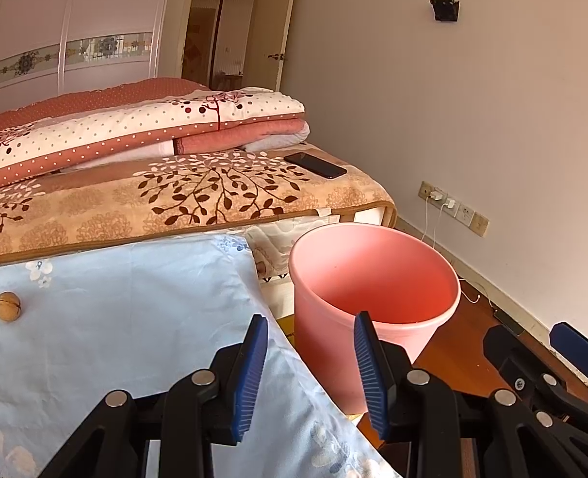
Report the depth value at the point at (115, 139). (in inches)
22.3 inches

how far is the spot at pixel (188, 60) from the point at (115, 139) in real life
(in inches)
121.7 inches

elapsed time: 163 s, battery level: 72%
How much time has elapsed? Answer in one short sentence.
The elapsed time is 163 seconds.

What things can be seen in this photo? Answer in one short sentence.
There is a light blue flowered cloth, a small round brown object, a pink tub, a bed with patterned bedding, a dark phone-like object, wall sockets with cables, and a black gripper.

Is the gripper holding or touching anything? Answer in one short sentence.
No, the gripper's fingers are open and it isn't holding anything.

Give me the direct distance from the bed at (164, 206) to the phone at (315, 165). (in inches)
14.8 inches

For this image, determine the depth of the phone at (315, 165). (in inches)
28.0 inches

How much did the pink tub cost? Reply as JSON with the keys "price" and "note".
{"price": null, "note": "The photo doesn't show what the tub cost, so I can't tell."}

